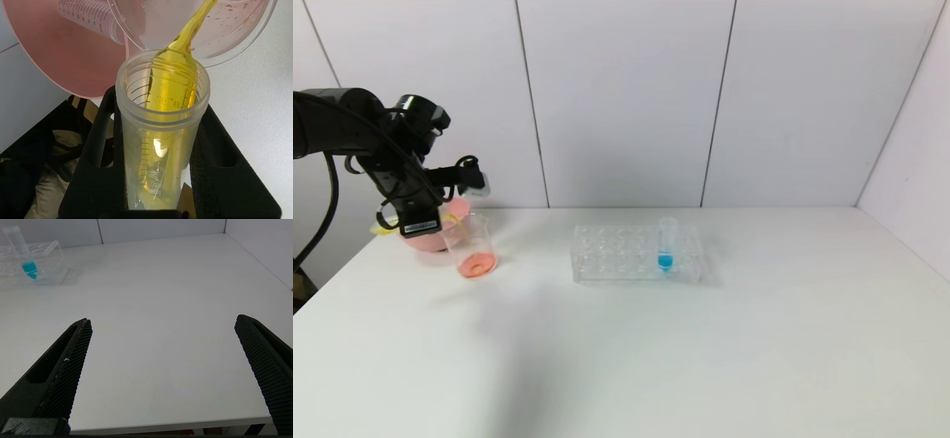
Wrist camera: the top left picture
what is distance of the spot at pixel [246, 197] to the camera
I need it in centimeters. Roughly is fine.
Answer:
7 cm.
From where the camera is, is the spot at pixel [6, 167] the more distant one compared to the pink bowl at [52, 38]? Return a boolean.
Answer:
True
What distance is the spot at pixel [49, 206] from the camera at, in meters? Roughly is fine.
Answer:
0.88 m.
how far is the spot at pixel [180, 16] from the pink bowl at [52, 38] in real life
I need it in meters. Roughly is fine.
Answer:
0.14 m.
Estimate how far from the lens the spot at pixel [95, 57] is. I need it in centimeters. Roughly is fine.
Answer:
28 cm.
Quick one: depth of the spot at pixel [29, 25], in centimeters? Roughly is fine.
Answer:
25 cm.
